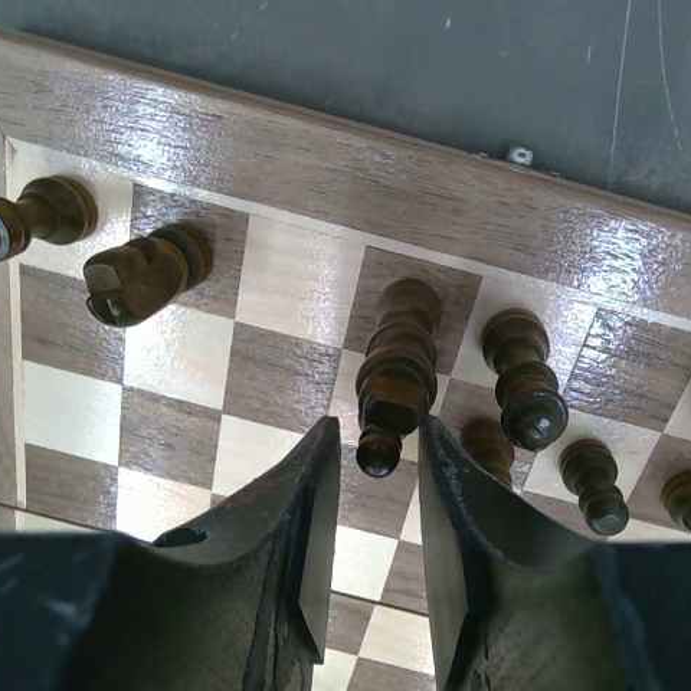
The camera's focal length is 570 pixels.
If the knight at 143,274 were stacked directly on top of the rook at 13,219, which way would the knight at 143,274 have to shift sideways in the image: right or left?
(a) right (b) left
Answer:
(b)
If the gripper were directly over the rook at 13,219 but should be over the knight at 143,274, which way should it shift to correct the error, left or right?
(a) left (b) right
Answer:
(b)
